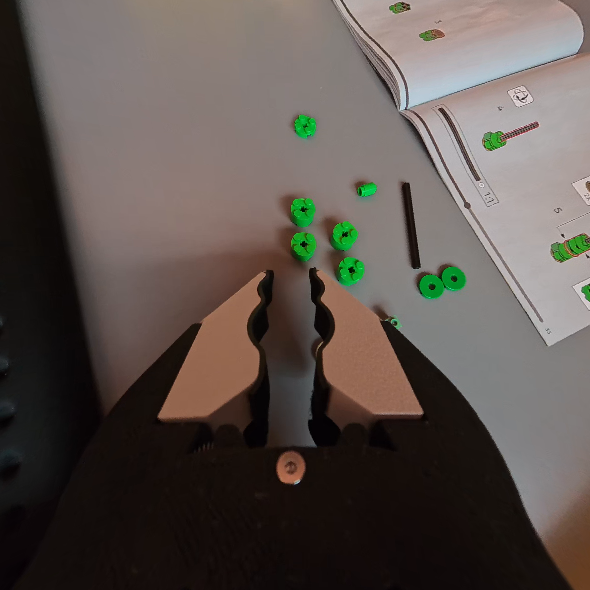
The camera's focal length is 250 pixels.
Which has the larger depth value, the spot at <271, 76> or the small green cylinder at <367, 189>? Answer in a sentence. Between the spot at <271, 76> and the small green cylinder at <367, 189>, the greater distance from the camera belongs to the spot at <271, 76>.
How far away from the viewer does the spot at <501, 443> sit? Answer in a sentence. The estimated depth of the spot at <501, 443> from the camera is 14.4 cm.
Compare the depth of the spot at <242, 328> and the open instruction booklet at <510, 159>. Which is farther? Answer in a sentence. Between the spot at <242, 328> and the open instruction booklet at <510, 159>, the greater distance from the camera belongs to the open instruction booklet at <510, 159>.
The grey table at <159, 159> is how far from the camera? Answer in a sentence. The grey table at <159, 159> appears at a camera distance of 17.3 cm.
